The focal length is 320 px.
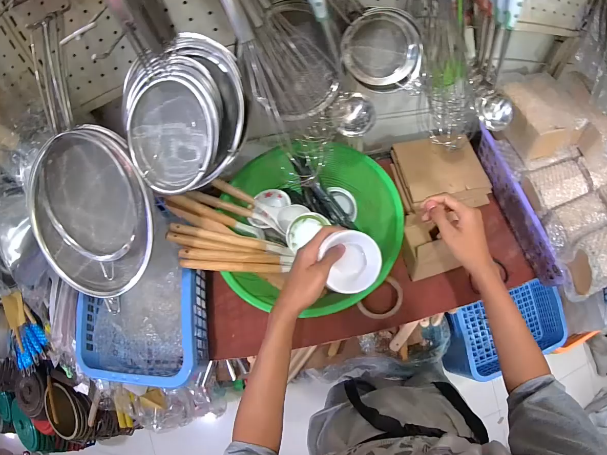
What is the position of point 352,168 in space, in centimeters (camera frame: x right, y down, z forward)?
(9.6, -11.8, 61.6)

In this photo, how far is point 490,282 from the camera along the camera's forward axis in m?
0.388

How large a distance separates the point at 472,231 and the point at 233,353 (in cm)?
50.9

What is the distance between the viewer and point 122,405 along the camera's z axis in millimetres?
831

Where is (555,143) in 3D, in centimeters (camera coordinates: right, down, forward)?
(47.0, -15.9, 44.0)

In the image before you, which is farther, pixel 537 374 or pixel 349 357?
pixel 349 357

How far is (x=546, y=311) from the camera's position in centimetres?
88.0

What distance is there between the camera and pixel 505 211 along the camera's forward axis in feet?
2.051

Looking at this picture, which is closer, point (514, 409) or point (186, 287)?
point (514, 409)

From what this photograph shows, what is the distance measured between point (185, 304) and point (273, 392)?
0.777ft

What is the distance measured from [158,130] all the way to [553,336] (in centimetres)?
128.8

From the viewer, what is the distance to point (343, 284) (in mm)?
448

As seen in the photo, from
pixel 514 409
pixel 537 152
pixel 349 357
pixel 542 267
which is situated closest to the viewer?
pixel 514 409

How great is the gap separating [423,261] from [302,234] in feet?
0.755

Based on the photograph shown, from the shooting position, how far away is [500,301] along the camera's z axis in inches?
14.74

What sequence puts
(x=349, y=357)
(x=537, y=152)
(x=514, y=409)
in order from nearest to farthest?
(x=514, y=409) < (x=537, y=152) < (x=349, y=357)

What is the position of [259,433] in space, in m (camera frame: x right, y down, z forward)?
(-0.072, 0.282, 0.365)

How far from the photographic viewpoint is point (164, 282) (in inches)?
26.49

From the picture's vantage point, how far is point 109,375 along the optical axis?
1.562 feet

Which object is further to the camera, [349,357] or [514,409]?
[349,357]

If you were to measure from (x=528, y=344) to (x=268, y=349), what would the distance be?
36.5cm

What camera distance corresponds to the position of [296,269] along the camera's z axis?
0.426 metres

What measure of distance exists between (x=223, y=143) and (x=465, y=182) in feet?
1.792
